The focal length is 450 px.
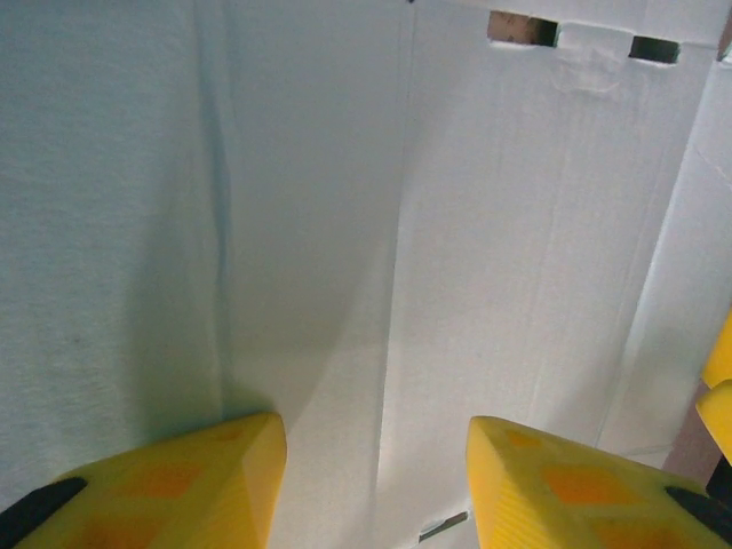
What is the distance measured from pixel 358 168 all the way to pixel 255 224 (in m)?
0.02

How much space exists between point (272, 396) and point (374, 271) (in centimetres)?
3.3

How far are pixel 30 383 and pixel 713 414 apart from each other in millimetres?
174

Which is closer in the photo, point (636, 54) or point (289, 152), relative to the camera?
point (289, 152)

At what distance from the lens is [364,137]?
0.08 meters

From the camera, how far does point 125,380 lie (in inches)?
2.83

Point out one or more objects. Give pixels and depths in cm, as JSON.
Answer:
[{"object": "card", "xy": [456, 229], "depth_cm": 10.0}]

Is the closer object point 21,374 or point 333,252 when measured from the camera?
point 21,374

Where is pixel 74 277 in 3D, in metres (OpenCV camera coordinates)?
(-0.041, 0.000, 0.063)

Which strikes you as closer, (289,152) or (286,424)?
(289,152)

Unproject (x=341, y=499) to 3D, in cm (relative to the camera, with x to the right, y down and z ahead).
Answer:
(-0.6, 5.7, 11.3)

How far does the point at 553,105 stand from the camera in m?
0.10

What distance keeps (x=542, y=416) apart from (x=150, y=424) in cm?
11.2

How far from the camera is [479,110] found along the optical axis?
3.63 inches

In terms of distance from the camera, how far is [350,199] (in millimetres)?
84

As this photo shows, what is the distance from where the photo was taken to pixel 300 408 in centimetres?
9.5

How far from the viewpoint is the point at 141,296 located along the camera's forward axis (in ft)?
0.23

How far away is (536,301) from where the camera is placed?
0.404ft
